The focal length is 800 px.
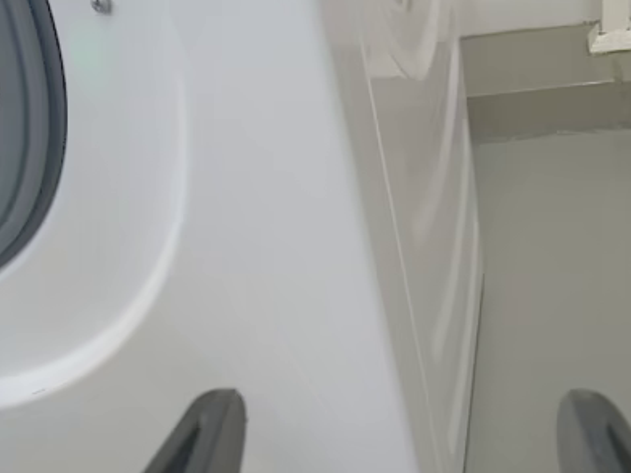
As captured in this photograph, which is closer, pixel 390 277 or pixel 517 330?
pixel 390 277

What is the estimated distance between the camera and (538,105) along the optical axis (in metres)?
1.053

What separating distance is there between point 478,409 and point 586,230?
0.297 m

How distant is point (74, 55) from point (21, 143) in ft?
0.179

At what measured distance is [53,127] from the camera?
0.383 metres

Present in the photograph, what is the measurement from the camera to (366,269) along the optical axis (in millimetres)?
363

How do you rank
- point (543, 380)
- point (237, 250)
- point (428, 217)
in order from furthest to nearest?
point (543, 380) → point (428, 217) → point (237, 250)

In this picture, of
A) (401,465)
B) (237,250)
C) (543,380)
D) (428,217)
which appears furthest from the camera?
(543,380)

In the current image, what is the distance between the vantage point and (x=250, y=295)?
15.25 inches

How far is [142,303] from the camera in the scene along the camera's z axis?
0.411 meters

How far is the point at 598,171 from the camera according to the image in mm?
974

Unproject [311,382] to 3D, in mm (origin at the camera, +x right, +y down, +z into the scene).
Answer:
(-3, 76, 412)

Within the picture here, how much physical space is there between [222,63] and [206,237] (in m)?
0.086

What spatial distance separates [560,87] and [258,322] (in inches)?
30.20

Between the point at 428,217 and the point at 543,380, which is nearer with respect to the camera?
the point at 428,217

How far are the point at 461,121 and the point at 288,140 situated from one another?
371mm

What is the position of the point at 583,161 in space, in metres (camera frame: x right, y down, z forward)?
(0.337, -0.094, 0.997)

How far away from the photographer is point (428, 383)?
45.6 cm

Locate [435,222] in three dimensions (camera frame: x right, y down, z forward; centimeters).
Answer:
(7.7, -0.8, 51.9)

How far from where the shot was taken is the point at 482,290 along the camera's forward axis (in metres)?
0.781

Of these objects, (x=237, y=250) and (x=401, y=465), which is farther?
(x=401, y=465)

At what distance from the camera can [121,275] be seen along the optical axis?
1.375 ft

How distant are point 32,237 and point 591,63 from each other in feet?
2.818
